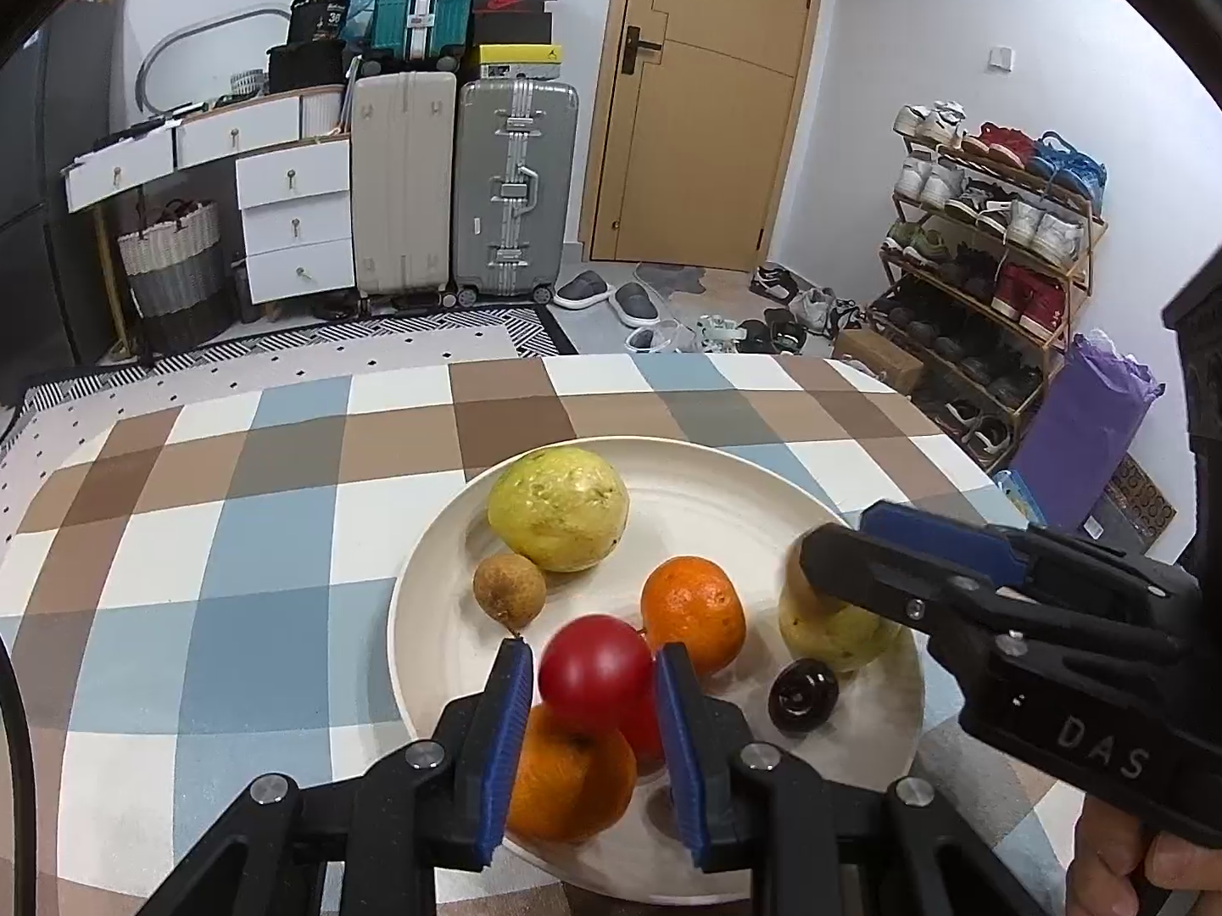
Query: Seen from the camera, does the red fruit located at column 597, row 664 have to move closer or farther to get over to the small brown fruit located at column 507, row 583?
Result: Farther.
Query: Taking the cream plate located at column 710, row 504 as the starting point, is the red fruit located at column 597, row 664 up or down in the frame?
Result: Down.
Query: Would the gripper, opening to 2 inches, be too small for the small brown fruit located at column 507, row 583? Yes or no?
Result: No.
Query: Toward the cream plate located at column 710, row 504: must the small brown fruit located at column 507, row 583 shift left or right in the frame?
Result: Right.
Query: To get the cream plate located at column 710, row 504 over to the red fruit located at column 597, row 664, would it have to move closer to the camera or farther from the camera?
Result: Closer.
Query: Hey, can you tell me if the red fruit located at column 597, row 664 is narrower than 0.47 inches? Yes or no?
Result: No.
